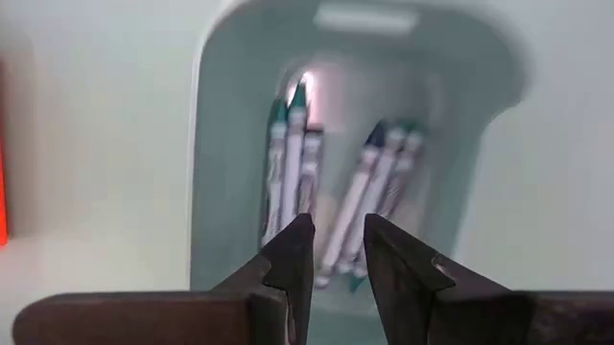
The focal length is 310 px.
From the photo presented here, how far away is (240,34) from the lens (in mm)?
153

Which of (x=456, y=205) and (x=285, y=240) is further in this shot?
(x=456, y=205)

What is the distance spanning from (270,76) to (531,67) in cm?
12.1

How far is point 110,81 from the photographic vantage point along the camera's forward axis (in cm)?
16.5

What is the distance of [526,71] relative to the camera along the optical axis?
0.139m

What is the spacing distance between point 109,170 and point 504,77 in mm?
209

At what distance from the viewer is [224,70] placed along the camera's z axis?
15.7 cm

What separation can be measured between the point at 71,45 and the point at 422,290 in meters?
0.204

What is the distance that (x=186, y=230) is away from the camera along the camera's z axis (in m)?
0.175

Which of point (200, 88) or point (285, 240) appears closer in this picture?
point (285, 240)

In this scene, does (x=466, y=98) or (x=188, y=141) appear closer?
(x=466, y=98)

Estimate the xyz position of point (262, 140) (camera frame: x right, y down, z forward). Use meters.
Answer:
(-0.025, -0.018, 0.163)

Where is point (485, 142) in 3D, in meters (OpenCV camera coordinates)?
(0.083, -0.016, 0.146)

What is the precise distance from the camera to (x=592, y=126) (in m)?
0.139

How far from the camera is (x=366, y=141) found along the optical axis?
151 millimetres

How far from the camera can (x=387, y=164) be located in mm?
147

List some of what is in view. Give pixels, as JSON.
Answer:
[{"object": "clear teal tray", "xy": [216, 152]}]

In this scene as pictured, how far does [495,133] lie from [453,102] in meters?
0.025
